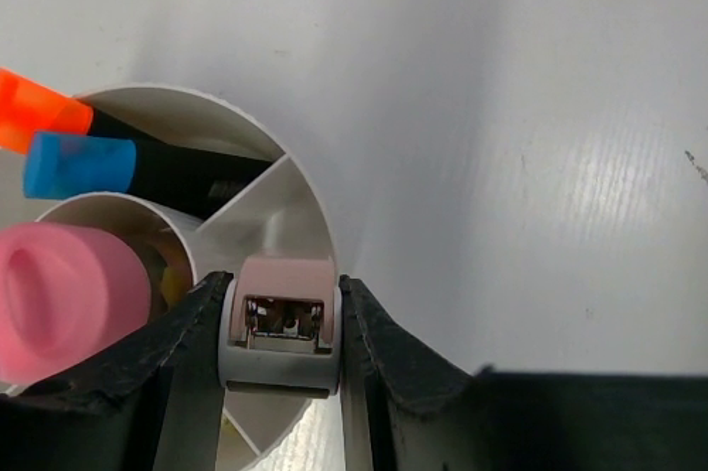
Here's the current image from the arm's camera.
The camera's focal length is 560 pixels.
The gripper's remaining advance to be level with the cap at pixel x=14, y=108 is six centimetres.
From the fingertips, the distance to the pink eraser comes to six centimetres.
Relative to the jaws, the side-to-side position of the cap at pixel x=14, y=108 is nine centimetres to the left.
